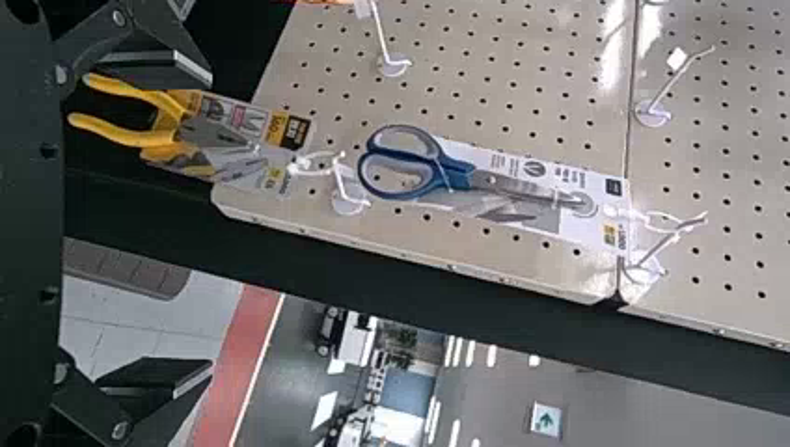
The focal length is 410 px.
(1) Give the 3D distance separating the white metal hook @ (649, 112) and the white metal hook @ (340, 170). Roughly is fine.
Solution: 34 centimeters
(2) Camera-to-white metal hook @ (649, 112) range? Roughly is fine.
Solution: 42 centimeters
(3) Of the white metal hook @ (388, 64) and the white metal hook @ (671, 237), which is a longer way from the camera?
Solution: the white metal hook @ (388, 64)
